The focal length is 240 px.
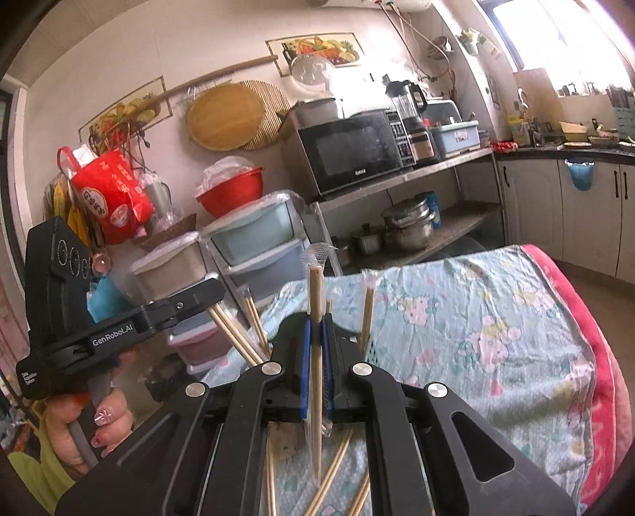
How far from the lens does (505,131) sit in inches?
46.17

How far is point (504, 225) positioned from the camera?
3.846 feet

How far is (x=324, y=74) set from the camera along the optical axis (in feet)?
3.27

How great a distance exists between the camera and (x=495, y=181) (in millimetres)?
1124

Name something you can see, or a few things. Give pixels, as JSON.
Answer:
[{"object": "basket", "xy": [373, 351]}]

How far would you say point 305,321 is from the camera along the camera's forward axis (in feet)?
0.37

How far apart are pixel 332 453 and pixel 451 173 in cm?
171.4

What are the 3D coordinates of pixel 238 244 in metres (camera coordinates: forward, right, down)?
(0.827, -0.270, -0.059)

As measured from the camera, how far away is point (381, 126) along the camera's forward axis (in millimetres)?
860

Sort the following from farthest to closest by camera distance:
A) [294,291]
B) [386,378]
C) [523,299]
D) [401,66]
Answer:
[401,66], [294,291], [523,299], [386,378]

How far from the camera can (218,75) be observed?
0.90m

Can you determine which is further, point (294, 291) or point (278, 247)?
point (278, 247)

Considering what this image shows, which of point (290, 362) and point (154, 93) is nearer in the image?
point (290, 362)

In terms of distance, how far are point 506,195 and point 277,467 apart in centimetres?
163.2

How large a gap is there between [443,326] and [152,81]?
1.59 metres

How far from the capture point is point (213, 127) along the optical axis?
37.41 inches

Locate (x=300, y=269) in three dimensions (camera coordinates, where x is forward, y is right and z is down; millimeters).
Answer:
(916, -55, 31)

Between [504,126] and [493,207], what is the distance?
28.41 inches
